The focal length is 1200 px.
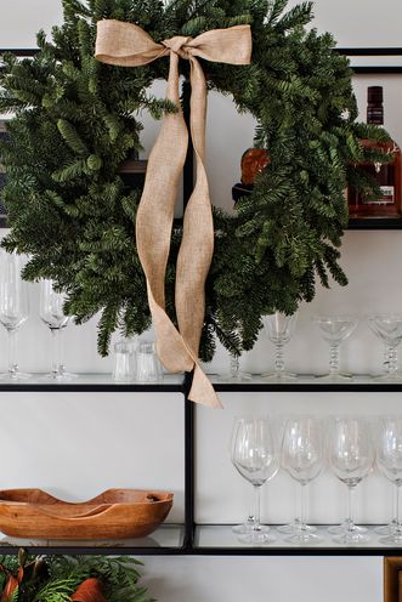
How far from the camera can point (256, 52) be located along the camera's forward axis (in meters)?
2.26

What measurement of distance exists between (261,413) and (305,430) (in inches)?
7.2

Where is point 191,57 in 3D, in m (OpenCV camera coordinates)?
(-0.02, -0.45, 2.28)

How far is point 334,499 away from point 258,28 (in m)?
1.00

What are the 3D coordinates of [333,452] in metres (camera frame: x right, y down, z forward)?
(0.27, 0.31, 2.42)

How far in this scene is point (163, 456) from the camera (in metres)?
2.58

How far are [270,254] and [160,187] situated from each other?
238 millimetres

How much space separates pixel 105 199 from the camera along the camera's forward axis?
7.24 ft

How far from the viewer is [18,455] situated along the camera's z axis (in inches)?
101

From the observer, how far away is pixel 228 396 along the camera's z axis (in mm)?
2586

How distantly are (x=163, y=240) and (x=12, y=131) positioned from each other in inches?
13.4

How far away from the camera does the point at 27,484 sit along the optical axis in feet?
8.44

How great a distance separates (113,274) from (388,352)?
0.64 m

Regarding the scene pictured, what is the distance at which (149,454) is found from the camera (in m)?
2.57

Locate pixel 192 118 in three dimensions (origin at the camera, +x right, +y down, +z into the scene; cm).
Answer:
(-2, -34, 230)

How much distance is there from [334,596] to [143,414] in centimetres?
58

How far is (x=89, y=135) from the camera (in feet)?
7.30

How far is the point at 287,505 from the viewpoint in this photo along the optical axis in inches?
101
